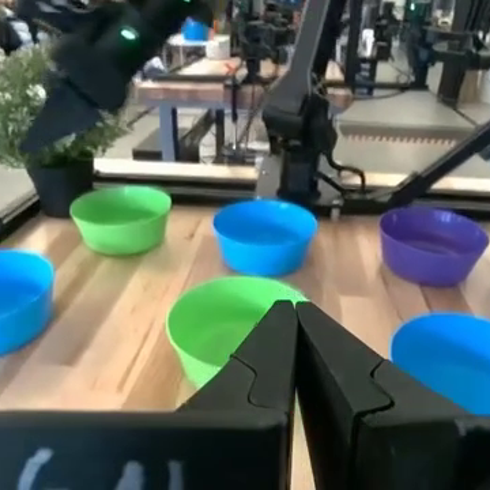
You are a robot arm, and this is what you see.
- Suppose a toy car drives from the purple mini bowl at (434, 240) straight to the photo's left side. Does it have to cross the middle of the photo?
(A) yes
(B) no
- (A) yes
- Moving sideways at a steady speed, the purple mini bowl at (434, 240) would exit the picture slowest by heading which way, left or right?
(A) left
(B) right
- (A) left
